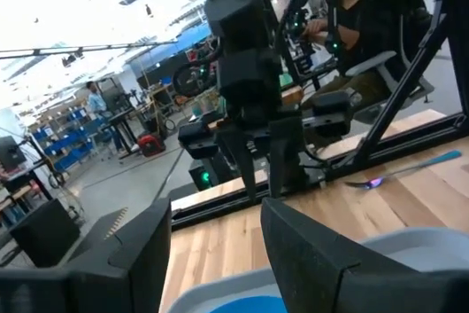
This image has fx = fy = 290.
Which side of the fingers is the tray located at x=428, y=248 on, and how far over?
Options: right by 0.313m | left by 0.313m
right by 0.313m
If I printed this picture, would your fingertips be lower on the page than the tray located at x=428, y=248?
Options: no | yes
no
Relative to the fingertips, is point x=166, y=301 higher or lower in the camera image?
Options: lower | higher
lower
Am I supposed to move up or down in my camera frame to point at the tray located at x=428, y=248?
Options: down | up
down
